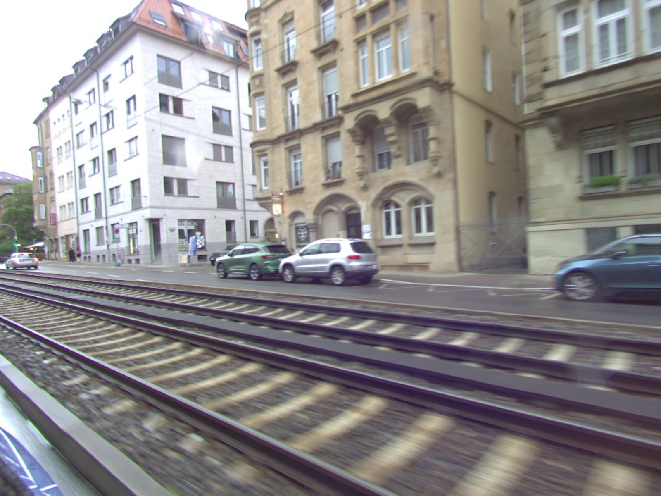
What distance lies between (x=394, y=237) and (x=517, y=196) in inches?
318

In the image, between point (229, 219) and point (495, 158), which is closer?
point (495, 158)

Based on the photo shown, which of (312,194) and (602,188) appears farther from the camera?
(312,194)

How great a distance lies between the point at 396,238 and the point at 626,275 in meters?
10.8

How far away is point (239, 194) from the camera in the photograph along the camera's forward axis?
41766mm

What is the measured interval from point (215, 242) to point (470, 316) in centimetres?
3507

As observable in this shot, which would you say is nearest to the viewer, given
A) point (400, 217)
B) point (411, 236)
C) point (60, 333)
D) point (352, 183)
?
point (60, 333)

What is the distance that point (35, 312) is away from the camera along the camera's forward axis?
11565 millimetres

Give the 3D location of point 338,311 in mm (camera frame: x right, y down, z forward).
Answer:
(168, 1249, 8398)

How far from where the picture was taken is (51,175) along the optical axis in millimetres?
54615

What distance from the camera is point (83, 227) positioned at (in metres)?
46.1

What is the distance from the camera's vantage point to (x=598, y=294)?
9348mm

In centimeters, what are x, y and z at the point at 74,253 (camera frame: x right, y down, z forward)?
(-2741, 54, 4499)

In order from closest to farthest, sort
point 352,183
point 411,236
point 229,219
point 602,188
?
point 602,188
point 411,236
point 352,183
point 229,219

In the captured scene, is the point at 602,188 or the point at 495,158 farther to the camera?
the point at 495,158

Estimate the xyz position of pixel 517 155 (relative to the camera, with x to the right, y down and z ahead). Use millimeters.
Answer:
(10574, -5085, 22985)

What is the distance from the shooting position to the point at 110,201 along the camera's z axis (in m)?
41.0

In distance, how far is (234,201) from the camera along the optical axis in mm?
41403

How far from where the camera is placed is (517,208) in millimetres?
22110

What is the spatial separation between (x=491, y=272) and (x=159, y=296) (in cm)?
1210

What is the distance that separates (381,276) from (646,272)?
9822mm

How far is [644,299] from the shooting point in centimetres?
886

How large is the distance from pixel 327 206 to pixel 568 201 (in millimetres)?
11479
